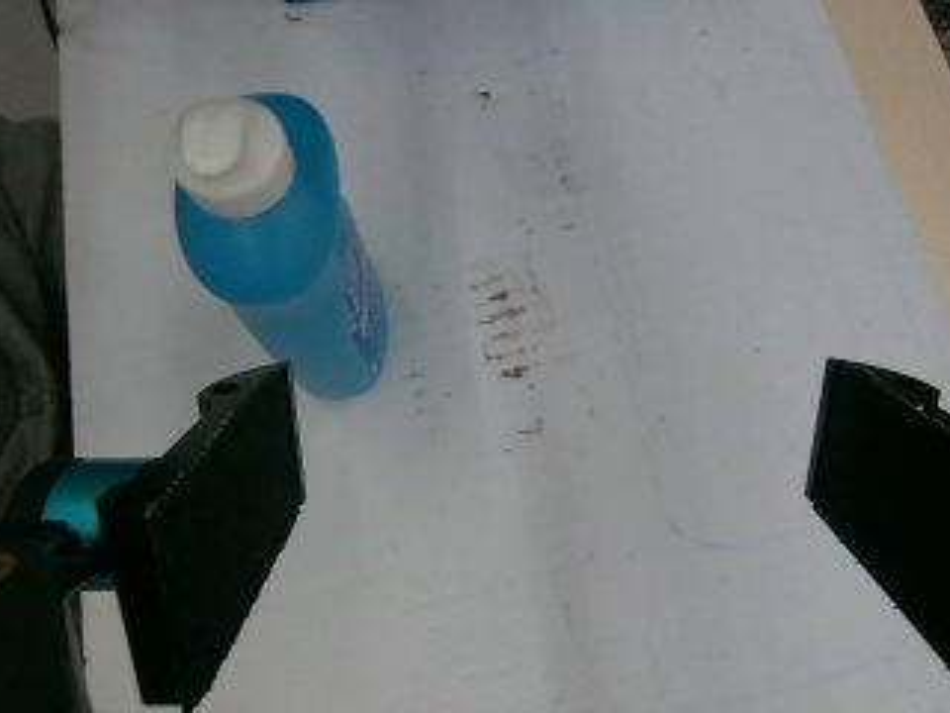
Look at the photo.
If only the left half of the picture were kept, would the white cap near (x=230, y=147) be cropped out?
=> no
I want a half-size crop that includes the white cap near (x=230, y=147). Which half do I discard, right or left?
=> right
